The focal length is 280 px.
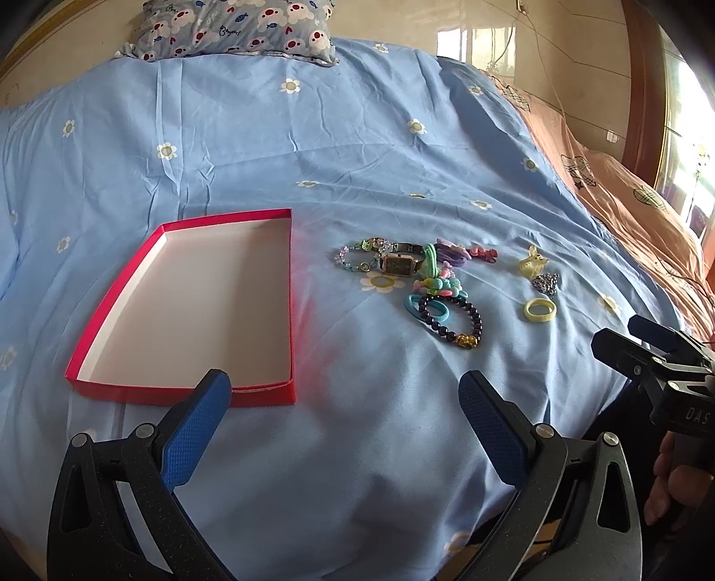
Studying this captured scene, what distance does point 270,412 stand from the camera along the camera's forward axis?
17.1cm

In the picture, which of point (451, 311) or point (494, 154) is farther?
point (494, 154)

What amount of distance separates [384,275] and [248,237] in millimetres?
196

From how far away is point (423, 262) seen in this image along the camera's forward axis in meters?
0.281

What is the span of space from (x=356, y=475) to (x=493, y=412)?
0.297 ft

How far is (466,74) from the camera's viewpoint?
616 mm

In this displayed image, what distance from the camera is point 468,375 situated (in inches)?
3.95

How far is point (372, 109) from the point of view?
56.8cm

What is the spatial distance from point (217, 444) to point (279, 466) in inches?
1.83

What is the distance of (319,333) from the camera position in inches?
8.84

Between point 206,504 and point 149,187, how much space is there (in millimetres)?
580

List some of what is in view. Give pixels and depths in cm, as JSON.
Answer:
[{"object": "blue daisy sheet", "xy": [357, 134], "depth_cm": 56.5}]

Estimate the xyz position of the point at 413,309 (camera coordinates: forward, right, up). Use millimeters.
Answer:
(242, 62, -14)

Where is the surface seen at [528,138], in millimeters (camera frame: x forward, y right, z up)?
(571, 534, 451)

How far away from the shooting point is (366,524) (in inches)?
4.35

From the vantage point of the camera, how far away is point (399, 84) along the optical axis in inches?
22.54

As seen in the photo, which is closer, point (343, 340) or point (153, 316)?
point (343, 340)

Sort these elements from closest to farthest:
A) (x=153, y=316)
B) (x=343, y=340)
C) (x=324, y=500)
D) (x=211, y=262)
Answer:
(x=324, y=500), (x=343, y=340), (x=153, y=316), (x=211, y=262)
